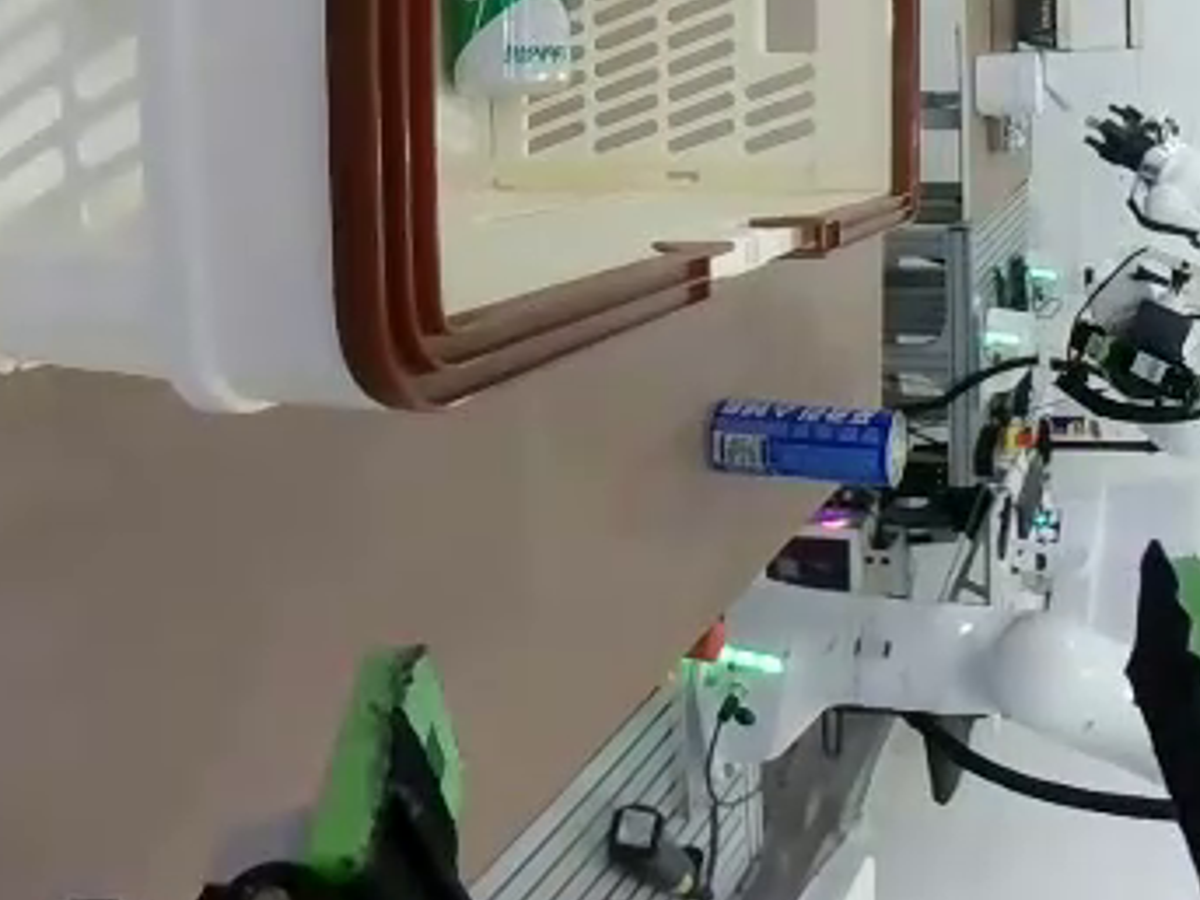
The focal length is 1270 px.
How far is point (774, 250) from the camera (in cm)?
38.4
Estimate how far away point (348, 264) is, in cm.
18.0
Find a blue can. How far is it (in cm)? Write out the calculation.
Position in the image: (760, 435)
Endpoints: (710, 435), (909, 451)
Apparent size = √((909 − 710)² + (451 − 435)²) = 200 px
Real size ≈ 13.7 cm
Depth = focal length × real size / apparent size = 1270 × 13.7 / 200 = 87.0 cm
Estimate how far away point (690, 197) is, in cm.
55.5
